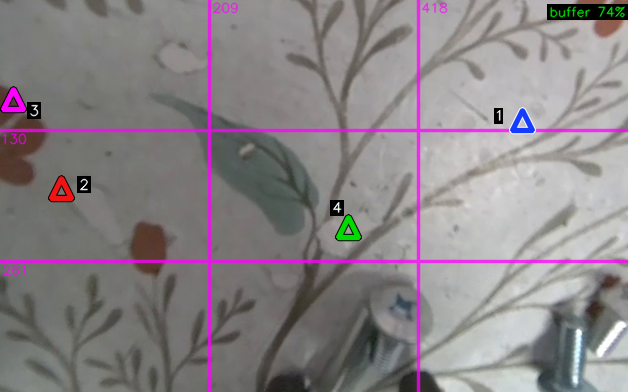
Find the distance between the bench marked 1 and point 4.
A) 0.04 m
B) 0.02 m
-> A) 0.04 m
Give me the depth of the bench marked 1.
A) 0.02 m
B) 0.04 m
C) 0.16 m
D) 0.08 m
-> D) 0.08 m
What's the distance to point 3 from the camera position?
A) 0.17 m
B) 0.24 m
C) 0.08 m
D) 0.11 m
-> C) 0.08 m
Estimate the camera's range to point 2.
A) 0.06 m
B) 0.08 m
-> B) 0.08 m
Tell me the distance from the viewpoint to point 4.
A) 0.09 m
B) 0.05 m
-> A) 0.09 m
